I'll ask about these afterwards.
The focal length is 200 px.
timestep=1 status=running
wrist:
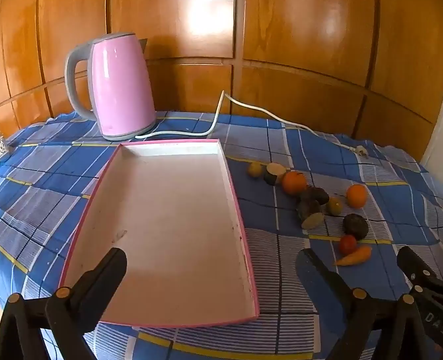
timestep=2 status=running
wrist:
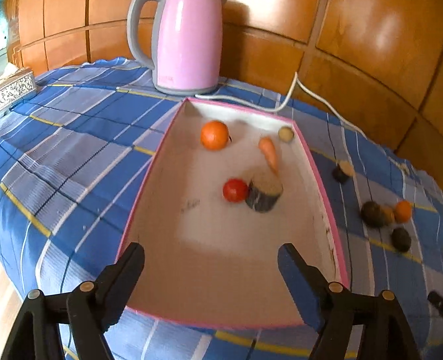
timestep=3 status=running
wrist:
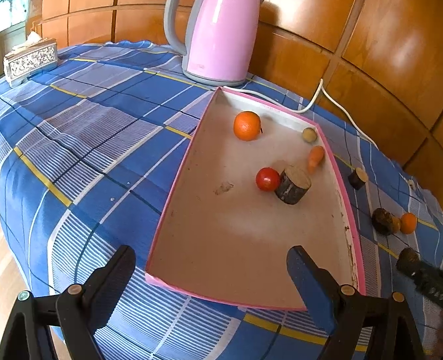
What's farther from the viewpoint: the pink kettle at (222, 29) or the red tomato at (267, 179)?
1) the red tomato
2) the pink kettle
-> 2)
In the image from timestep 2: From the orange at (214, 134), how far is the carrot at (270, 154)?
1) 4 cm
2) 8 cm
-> 2)
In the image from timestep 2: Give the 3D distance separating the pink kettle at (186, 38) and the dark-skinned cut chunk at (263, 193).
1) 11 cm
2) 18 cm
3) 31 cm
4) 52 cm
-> 3)
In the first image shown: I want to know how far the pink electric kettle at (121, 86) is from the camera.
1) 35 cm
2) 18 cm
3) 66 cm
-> 1)
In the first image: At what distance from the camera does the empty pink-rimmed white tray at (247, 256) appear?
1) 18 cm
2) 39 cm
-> 1)
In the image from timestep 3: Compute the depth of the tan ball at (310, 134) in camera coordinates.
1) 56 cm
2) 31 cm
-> 2)
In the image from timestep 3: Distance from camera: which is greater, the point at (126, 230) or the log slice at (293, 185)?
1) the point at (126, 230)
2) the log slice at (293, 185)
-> 2)
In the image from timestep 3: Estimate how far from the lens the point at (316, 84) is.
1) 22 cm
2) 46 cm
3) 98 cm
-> 2)
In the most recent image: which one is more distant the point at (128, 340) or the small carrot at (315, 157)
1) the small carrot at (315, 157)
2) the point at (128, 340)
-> 1)
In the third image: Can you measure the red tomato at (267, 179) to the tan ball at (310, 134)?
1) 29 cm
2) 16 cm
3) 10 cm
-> 2)
